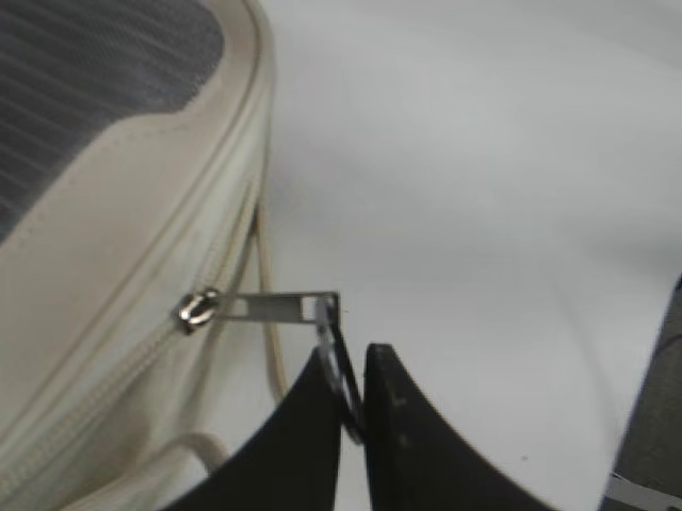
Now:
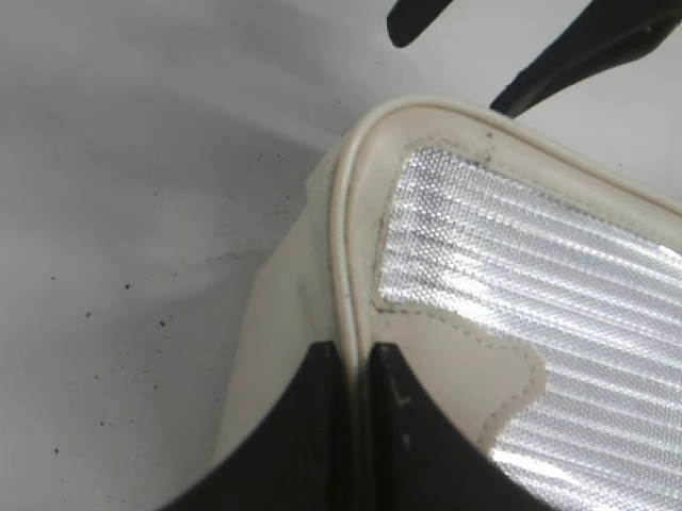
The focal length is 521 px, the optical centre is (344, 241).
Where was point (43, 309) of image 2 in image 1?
out of view
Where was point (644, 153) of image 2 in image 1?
[419, 126]
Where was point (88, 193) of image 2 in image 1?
out of view
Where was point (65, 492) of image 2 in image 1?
out of view
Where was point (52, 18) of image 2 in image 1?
out of view
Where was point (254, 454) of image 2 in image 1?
on the gripper
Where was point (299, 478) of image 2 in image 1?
on the gripper
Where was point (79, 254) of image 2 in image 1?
out of view
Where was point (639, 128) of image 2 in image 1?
[417, 105]
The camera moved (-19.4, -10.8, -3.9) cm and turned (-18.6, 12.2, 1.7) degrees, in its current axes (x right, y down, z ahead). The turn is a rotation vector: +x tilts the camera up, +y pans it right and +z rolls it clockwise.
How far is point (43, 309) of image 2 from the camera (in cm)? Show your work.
Match in image 1: out of view, so can't triangulate
Depth ≈ 21.2 cm
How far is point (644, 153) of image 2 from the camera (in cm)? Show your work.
Match in image 1: (419, 126)
Lens distortion: small
Corrected for the turn = (419, 126) rotated by (18.6, -12.2, -1.7) degrees = (302, -72)
Parallax in x = 302 - 644 = -342 px
Pixels from centre = 302 - 344 = -42 px
Depth = (focal length * move right - pixels from centre * move ahead) / parallax = (521 * (-19.4) - (-42) * (-3.9)) / (-342) = (-10107.4 - 163.8) / (-342) = -10271.2 / (-342) = 30.0 cm
